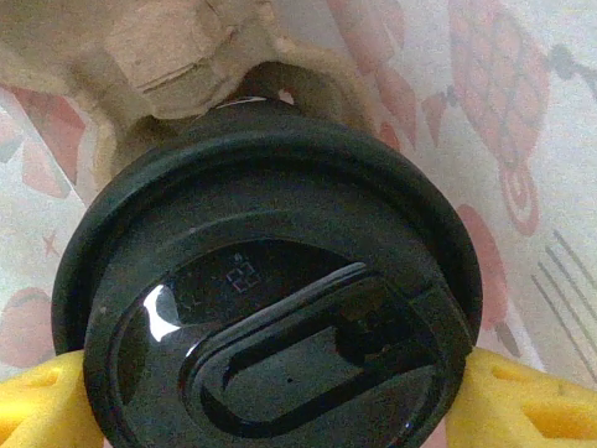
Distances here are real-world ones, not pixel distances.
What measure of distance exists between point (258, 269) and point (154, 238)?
0.017 m

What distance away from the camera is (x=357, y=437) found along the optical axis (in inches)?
3.67

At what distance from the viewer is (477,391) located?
8.2cm

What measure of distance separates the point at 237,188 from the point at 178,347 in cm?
2.8

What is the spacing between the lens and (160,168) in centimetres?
8.1

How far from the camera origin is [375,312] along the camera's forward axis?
8.1 cm

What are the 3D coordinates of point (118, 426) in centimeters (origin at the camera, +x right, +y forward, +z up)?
(-3.3, 8.7, -3.6)

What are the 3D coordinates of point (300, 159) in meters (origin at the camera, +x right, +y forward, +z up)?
(0.000, 0.084, 0.011)

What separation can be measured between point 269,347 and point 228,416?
17 millimetres

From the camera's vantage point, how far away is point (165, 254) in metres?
0.073

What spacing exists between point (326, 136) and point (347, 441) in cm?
5.7

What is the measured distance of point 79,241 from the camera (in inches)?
3.33

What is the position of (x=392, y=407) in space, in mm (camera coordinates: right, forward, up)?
(17, 90, -33)

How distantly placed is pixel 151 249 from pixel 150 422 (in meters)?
0.035

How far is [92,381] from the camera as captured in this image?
0.084 meters

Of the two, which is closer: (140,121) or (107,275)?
(107,275)

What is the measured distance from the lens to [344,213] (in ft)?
0.253

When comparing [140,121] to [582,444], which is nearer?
[582,444]

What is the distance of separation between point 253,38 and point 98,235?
0.064 metres

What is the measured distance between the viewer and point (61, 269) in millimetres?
88

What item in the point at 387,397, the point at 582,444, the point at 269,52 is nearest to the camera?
the point at 582,444

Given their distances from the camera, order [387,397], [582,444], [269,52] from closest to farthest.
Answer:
[582,444], [387,397], [269,52]

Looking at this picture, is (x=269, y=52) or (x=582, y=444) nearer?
(x=582, y=444)
